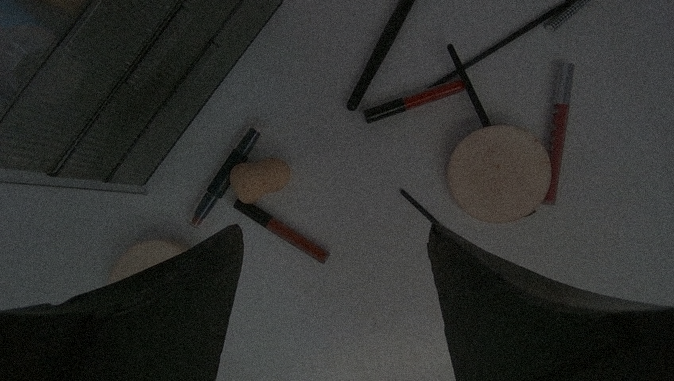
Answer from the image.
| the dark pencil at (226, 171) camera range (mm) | 330 |
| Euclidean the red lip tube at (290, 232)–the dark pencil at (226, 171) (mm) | 86 |
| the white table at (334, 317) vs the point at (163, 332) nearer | point at (163, 332) |
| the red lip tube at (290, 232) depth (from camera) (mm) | 325 |
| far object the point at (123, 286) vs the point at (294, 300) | point at (294, 300) |
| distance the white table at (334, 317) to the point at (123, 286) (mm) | 267 |
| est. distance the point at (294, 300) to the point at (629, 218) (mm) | 320 |
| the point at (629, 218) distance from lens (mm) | 311 |
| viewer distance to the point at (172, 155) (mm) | 347 |
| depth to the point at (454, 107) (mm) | 329 |
